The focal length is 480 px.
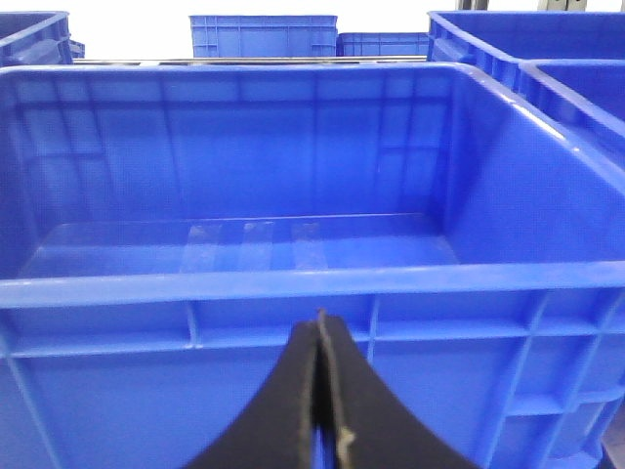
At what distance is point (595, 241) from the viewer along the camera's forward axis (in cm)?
25.1

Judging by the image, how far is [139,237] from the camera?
1.481 feet

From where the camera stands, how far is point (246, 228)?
46.5 centimetres

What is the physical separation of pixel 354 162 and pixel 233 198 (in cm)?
12.2

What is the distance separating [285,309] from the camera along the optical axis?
0.584 ft

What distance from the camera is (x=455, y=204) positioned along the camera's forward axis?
43.1 centimetres

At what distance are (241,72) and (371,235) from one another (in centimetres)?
18.8

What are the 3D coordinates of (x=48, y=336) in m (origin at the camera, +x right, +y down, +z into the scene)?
(-0.100, 0.042, 0.180)

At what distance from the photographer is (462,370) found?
204mm

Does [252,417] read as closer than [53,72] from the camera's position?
Yes

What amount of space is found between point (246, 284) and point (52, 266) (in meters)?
0.320

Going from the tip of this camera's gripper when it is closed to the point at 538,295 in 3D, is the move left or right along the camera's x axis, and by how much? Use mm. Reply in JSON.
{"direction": "right", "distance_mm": 82}

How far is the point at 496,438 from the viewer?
0.223m

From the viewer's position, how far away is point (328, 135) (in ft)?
1.437

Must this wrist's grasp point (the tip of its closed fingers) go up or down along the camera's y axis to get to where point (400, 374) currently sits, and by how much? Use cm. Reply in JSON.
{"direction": "down", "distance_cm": 3.2}

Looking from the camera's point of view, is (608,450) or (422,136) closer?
(608,450)

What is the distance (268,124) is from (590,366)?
313 millimetres

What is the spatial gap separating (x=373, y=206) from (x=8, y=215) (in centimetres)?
32.0

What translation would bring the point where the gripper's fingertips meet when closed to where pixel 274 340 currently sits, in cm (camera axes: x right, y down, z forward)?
(-1.7, 1.3, 6.6)

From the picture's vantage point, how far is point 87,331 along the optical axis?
0.180 metres

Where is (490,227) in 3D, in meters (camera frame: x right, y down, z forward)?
(0.132, 0.002, 0.365)

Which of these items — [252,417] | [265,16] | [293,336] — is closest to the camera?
[252,417]

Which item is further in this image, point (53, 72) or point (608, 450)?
point (53, 72)

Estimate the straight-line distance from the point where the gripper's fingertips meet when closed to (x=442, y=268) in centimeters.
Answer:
7.7

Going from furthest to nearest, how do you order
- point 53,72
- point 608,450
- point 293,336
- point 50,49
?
point 50,49 → point 53,72 → point 608,450 → point 293,336

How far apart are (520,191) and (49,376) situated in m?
0.289

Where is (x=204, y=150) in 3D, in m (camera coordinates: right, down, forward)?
(-0.103, -0.067, 0.438)
